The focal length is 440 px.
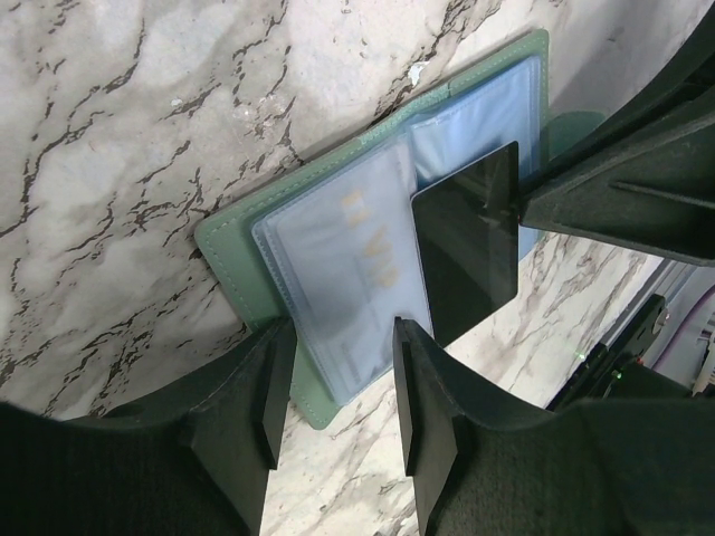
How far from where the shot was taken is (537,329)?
294mm

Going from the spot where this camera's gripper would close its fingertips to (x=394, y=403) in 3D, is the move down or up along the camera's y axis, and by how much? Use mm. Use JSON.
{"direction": "down", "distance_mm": 47}

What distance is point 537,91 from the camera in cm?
18.1

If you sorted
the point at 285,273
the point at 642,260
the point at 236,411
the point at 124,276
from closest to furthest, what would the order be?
the point at 236,411, the point at 124,276, the point at 285,273, the point at 642,260

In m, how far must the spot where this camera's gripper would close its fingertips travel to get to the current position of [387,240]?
0.036

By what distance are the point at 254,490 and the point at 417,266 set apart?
0.326 feet

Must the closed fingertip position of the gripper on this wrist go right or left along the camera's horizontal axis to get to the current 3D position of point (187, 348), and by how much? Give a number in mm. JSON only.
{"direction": "left", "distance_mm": 47}

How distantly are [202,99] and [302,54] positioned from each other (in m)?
0.032

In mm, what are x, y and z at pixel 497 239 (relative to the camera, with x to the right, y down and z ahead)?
(61, -15, 195)

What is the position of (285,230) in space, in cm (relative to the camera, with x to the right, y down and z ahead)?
(-2.3, -1.3, 13.1)

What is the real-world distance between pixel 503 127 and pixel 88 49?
0.141 m

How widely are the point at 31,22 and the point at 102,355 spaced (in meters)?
0.080

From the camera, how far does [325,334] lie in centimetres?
15.8

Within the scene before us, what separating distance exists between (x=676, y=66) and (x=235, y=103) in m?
0.177

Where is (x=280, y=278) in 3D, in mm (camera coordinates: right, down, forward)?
(-25, 2, 138)

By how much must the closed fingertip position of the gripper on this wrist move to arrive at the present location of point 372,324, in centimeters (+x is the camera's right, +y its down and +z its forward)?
(1.1, 0.1, 2.1)

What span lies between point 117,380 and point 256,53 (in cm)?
9.9

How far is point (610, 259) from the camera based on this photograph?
0.327m

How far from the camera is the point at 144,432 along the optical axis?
0.181ft

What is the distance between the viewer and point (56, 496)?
1.74 inches

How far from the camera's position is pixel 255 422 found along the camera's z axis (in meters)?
0.110

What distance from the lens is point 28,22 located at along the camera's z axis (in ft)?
0.282

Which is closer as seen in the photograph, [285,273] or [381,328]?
[285,273]

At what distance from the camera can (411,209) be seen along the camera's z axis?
16.0cm

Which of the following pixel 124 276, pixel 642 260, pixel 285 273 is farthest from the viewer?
pixel 642 260

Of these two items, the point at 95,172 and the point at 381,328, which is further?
the point at 381,328

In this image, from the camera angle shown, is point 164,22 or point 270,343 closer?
point 164,22
